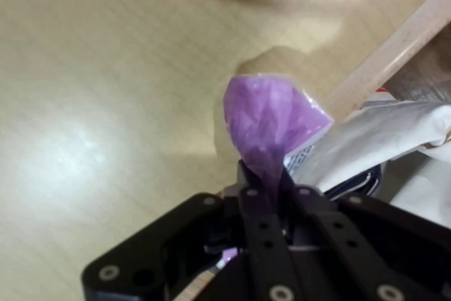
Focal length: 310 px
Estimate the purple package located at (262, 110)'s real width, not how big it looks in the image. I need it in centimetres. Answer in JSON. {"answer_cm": 4.7}
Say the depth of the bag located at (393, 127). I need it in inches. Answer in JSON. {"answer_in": 11.2}
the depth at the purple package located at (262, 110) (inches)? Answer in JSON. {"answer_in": 5.7}
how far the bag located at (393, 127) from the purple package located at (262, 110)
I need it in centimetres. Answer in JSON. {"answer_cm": 20.2}
